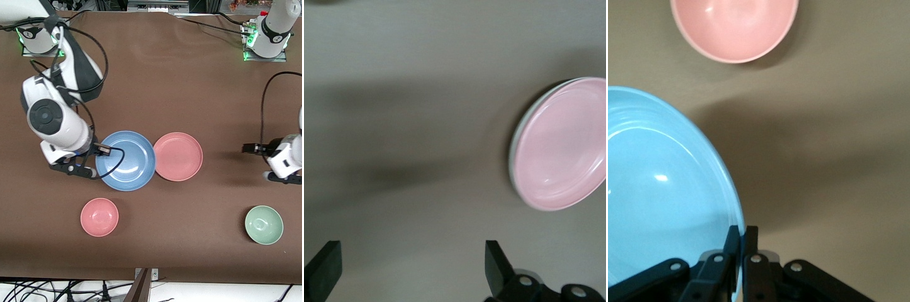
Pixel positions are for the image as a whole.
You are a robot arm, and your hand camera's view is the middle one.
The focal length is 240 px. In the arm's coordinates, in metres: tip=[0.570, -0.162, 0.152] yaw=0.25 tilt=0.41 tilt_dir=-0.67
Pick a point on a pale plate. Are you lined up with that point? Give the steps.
Pale plate: at (514, 151)
Spot straight below the gripper: (388, 156)
Gap right in the image ≈ 0.166 m
Gap up in the image ≈ -0.007 m (measured parallel to the ground, though from here the point appears above the landing spot)
Image right, in the arm's axes = (cos(yaw), sin(yaw)) = (cos(0.25), sin(0.25)) = (0.969, 0.247)
Image up, in the arm's axes = (-sin(yaw), cos(yaw)) = (-0.247, 0.969)
Move = gap right · image right + gap up · image up = 0.166 · (0.969, 0.247) + (-0.007) · (-0.247, 0.969) = (0.163, 0.034) m
Target = tip + move = (0.570, -0.162) + (0.163, 0.034) = (0.733, -0.128) m
Length of the move = √(0.163² + 0.034²) = 0.167 m
Lined up (within 0.02 m)? 0.167 ≥ 0.02, so no
